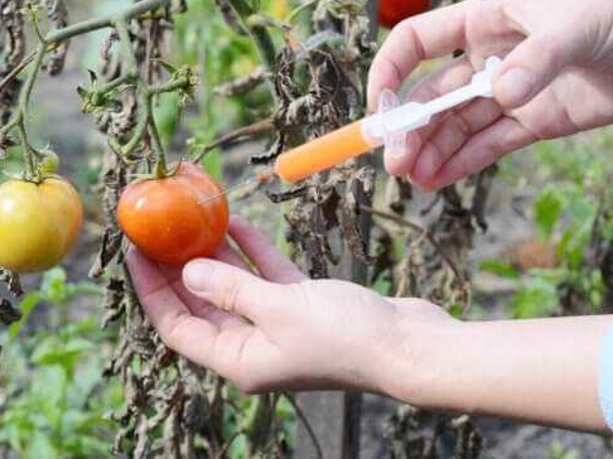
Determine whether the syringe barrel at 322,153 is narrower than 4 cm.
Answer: Yes.
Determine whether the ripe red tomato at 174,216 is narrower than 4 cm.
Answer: No.
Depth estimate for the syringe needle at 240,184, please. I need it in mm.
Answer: ~645 mm.
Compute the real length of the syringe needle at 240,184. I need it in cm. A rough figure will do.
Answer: ~4 cm.
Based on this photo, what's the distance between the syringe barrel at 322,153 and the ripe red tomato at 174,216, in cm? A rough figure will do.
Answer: ~8 cm.
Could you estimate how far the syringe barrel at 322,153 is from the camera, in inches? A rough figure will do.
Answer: ~24 in.
